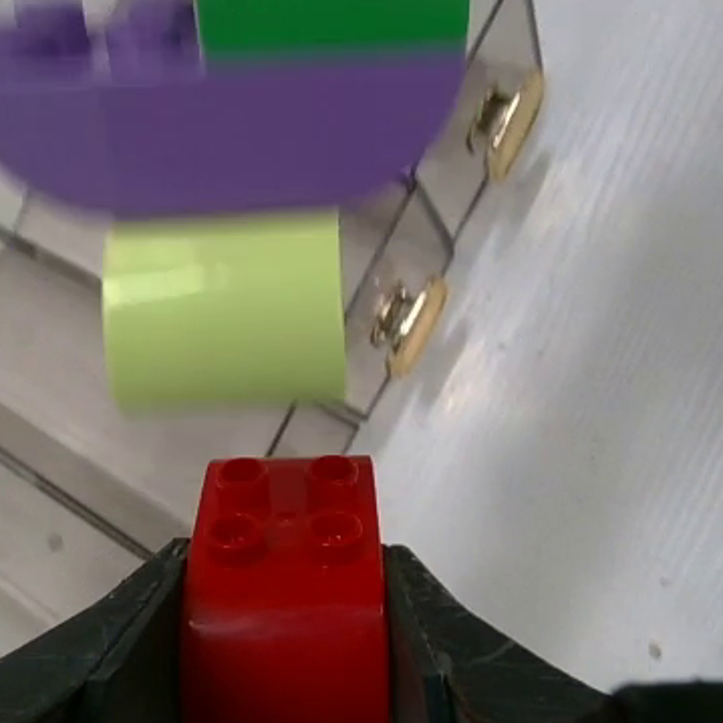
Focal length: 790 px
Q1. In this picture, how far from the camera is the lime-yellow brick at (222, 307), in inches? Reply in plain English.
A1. The distance from the camera to the lime-yellow brick at (222, 307) is 3.9in.

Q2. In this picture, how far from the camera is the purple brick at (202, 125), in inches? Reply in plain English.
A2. The distance from the camera to the purple brick at (202, 125) is 3.7in.

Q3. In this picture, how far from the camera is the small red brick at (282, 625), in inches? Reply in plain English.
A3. The distance from the camera to the small red brick at (282, 625) is 4.6in.

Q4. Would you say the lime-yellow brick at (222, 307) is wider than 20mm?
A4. yes

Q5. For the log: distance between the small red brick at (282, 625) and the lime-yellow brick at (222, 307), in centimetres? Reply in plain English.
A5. The small red brick at (282, 625) and the lime-yellow brick at (222, 307) are 4.8cm apart.

